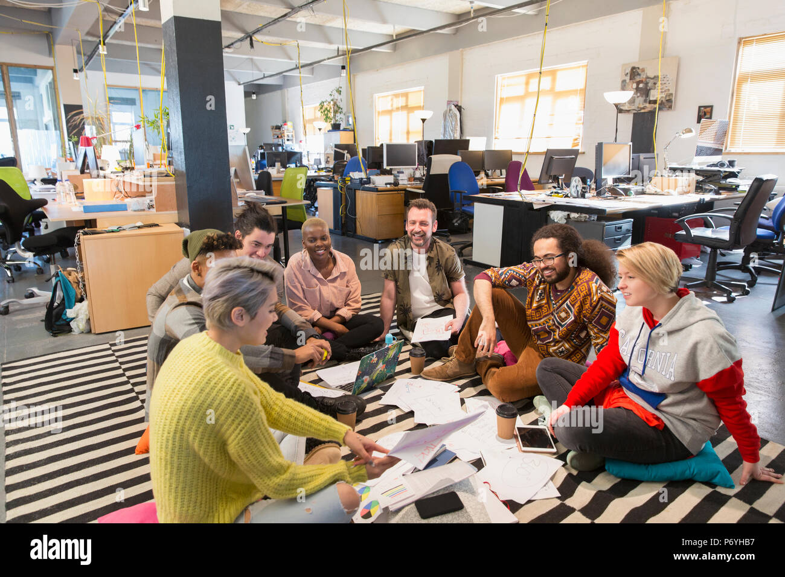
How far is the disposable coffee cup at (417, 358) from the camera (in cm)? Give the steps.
Opposite edges: (417, 346), (417, 374)
Actual span across the view ≈ 16.4 cm
Span in the image = 374 - 346 = 28 px
Focal length ≈ 500 px
Distance = focal length × actual span / span in the image = 500 × 16.4 / 28 = 292.9 cm
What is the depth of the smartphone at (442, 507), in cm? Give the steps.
Opposite edges: (416, 510), (460, 499)
Actual span across the view ≈ 14.3 cm
Span in the image = √((460 - 416)² + (510 - 499)²) = 45 px
Distance = focal length × actual span / span in the image = 500 × 14.3 / 45 = 158.9 cm
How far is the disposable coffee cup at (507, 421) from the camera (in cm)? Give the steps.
Opposite edges: (505, 402), (508, 440)
Actual span across the view ≈ 16.0 cm
Span in the image = √((508 - 505)² + (440 - 402)²) = 38 px
Distance = focal length × actual span / span in the image = 500 × 16.0 / 38 = 210.5 cm
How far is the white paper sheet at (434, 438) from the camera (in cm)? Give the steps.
Opposite edges: (387, 456), (484, 411)
Actual span across the view ≈ 31.2 cm
Span in the image = √((484 - 387)² + (456 - 411)²) = 107 px
Distance = focal length × actual span / span in the image = 500 × 31.2 / 107 = 145.8 cm
